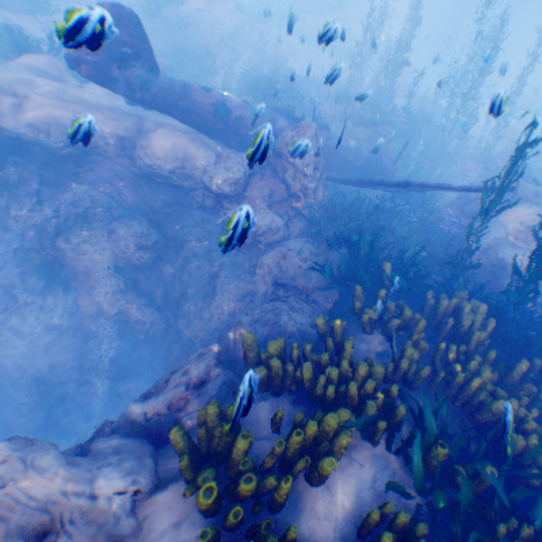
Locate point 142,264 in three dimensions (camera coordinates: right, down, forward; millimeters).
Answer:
(-3456, -222, 12446)

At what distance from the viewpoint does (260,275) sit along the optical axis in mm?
9717

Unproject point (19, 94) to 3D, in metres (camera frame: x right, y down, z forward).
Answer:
(-6.51, -4.69, 11.82)

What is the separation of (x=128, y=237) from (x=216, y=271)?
2.86m

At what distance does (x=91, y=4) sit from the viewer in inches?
168

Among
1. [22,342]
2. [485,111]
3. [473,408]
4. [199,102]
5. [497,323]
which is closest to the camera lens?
[473,408]

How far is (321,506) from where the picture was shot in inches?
179

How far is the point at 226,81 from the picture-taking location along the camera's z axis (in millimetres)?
20126

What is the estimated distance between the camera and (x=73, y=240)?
1266cm

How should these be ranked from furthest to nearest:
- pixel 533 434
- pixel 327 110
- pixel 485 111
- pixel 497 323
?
pixel 485 111 > pixel 327 110 > pixel 497 323 > pixel 533 434

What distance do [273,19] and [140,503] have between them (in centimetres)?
3536

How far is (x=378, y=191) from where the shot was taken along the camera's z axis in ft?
49.6

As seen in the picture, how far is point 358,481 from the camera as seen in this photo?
4.84 m

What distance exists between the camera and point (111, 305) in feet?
41.3

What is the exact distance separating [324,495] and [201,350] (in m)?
3.00

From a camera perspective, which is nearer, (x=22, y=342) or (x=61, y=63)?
(x=22, y=342)

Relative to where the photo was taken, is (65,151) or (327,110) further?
(327,110)

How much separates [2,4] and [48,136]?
46.3ft

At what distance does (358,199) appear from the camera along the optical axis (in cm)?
1249

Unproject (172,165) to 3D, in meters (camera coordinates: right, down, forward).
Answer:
(-2.46, -2.74, 11.29)

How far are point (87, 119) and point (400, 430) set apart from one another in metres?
5.80

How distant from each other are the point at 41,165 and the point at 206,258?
233 inches

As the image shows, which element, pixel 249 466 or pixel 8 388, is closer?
pixel 249 466
